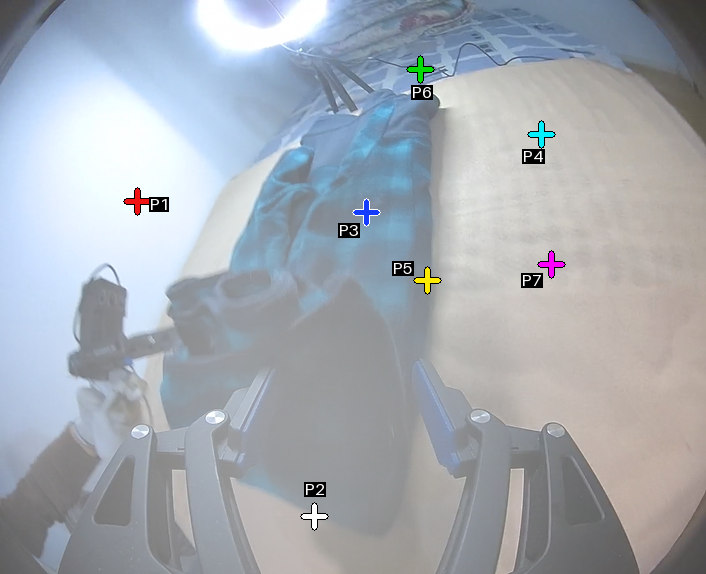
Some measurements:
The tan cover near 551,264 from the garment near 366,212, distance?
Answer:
6.0 in
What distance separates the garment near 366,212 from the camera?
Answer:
8.8 in
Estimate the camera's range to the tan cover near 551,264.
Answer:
5.7 in
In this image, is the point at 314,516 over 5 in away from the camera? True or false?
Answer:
true
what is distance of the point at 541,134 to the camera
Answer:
7.4 in
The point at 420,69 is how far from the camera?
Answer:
17.4 in
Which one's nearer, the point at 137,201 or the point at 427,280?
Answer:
the point at 427,280
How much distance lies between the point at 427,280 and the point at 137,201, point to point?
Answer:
25.5 in
